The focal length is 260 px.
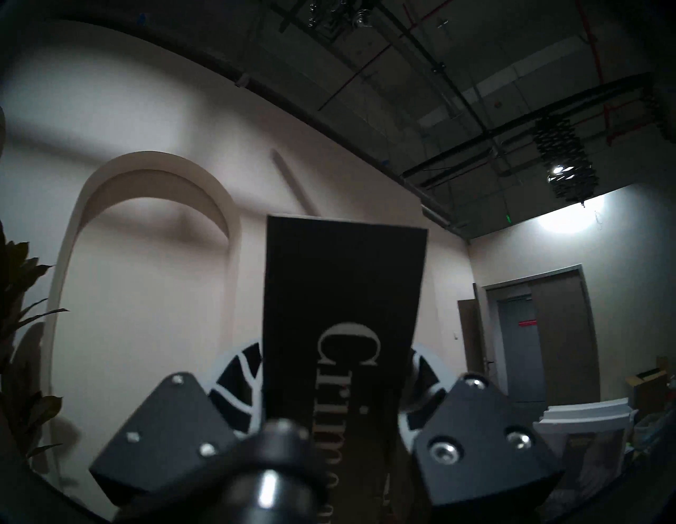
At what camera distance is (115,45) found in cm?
111.1

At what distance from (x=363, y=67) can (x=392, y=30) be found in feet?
2.379

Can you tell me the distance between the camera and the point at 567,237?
121.93 inches

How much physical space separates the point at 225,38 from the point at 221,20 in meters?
0.246

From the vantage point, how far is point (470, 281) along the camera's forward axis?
4.004 m

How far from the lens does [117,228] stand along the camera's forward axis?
3.813 feet

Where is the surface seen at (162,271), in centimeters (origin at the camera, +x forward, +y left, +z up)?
(126.4, 87.5, -5.8)

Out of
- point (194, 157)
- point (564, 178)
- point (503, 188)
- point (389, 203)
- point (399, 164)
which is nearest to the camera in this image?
point (194, 157)

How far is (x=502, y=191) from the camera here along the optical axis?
538.6cm

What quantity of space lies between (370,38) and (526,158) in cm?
384.8

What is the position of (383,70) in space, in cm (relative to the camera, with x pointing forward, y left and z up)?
(333.5, -74.4, 268.0)

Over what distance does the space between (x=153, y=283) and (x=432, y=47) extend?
434.4 centimetres

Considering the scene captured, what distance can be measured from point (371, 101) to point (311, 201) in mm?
2950

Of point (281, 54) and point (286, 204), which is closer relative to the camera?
point (286, 204)

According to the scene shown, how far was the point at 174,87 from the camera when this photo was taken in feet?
4.427

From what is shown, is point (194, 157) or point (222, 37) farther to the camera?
point (222, 37)

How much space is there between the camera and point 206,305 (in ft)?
4.478

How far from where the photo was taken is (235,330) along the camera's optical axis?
1.244m

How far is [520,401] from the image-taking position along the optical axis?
449.7cm

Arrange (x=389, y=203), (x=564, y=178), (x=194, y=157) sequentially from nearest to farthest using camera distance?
(x=194, y=157)
(x=564, y=178)
(x=389, y=203)

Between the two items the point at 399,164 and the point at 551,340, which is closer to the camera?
the point at 551,340

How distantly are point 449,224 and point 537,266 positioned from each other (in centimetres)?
140.5

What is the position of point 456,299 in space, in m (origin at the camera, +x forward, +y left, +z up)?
(3.463, -1.741, -0.541)
